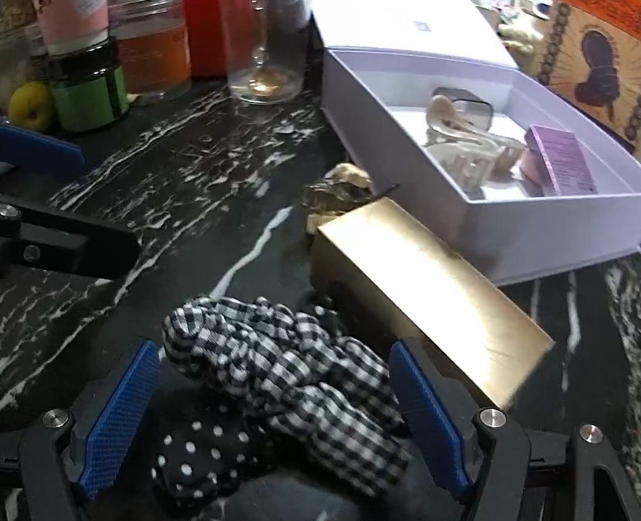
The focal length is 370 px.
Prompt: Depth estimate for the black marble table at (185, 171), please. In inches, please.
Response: Close to 9.5 inches.

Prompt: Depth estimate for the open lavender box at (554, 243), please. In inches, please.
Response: Close to 7.0 inches.

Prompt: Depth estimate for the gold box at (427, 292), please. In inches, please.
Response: Close to 5.3 inches.

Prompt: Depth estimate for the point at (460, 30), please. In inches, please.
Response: Close to 13.0 inches.

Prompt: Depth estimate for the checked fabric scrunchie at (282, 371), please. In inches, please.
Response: Close to 4.1 inches.

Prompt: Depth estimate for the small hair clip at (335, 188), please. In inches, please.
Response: Close to 7.3 inches.

